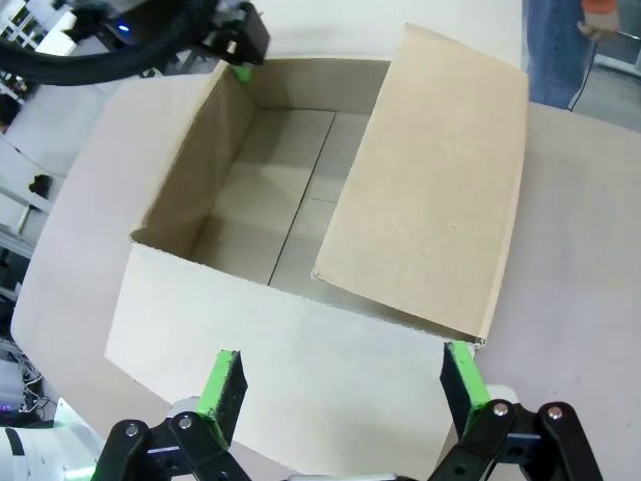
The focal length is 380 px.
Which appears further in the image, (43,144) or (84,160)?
(43,144)

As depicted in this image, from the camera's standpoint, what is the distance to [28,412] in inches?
58.63

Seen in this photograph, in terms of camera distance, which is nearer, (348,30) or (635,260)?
(635,260)

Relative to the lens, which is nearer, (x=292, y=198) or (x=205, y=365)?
(x=205, y=365)

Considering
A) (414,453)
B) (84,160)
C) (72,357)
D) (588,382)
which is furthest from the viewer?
(84,160)

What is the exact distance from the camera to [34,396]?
5.219ft

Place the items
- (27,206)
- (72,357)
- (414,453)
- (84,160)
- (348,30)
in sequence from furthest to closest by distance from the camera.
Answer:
(27,206)
(84,160)
(72,357)
(348,30)
(414,453)

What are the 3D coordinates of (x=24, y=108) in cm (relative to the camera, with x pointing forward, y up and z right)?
(307.2, 148.9, -330.5)

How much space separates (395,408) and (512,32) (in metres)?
0.350

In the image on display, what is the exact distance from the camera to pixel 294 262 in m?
0.402

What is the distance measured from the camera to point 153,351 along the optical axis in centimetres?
32.1

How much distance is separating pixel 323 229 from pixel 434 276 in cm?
18.9

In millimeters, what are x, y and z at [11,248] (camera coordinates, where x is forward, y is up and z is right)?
(1407, -31, -1522)

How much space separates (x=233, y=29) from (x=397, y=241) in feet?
0.634

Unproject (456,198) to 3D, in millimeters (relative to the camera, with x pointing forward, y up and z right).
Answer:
(248, 29, 94)

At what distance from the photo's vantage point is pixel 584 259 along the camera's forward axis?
0.307 metres

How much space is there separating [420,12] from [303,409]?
1.276 ft

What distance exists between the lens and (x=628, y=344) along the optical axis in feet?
0.863

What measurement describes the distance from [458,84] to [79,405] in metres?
0.623

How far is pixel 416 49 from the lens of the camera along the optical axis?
282 millimetres

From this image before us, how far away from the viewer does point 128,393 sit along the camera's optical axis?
0.420 meters

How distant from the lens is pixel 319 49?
14.93 inches

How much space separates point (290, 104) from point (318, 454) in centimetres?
41.5
